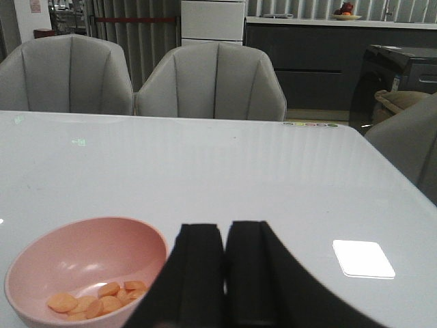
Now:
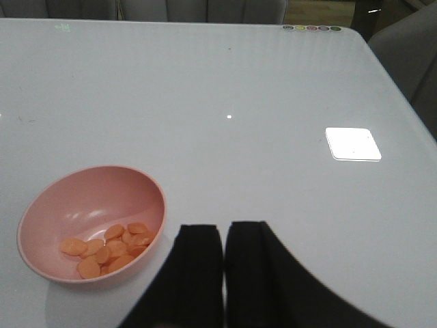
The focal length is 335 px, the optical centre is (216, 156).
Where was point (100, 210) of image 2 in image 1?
[96, 265]
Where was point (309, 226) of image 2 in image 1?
hidden
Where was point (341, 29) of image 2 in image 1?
[338, 126]
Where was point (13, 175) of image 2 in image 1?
[11, 234]
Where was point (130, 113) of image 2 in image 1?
[137, 184]
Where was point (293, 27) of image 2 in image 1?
[293, 124]
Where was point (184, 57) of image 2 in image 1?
[192, 143]
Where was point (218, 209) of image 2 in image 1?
hidden
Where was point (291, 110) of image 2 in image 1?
[296, 186]
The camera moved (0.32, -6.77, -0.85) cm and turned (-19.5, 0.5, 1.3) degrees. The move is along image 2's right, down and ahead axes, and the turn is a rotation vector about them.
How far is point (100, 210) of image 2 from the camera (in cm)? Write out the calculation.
In image 1: (96, 265)
Lens distortion: small
Without the rotation = (96, 265) rotated by (19.5, -0.5, -1.3) degrees = (100, 150)
Disparity in y = 150 − 210 = -60 px
Pixels from centre = 150 − 156 = -6 px
Depth = (focal length × move down − pixels from centre × move ahead) / disparity = (335 × (-6.77) − (-6) × (-0.85)) / (-60) = (-2267.95 − 5.1) / (-60) = -2273.05 / (-60) = 37.9 cm
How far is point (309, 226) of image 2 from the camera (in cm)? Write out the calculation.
In image 1: hidden, so can't triangulate
Estimated depth ≈ 38.9 cm
